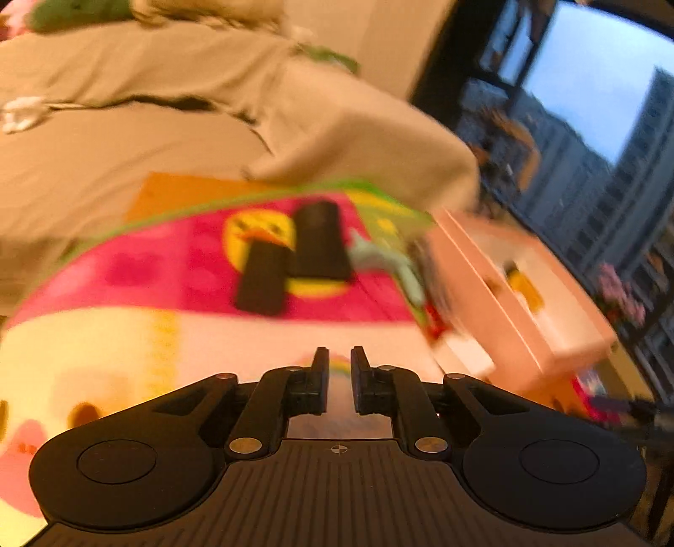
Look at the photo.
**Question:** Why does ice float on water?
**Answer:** Ice is less dense than liquid water because water expands as it freezes.

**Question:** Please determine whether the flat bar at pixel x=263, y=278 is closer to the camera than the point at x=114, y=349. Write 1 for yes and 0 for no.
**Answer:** 0

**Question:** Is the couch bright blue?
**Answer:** No, it's beige.

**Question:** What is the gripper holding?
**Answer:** The gripper isn't holding anything.

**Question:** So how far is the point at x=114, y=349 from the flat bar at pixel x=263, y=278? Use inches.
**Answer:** 4.8 inches.

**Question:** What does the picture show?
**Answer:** A black two-fingered gripper faces a colorful table with two dark flat objects, an open pinkish box and other items, with a couch behind it and a window looking out on tall buildings.

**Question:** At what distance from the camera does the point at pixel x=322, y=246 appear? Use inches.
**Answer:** 10.3 inches.

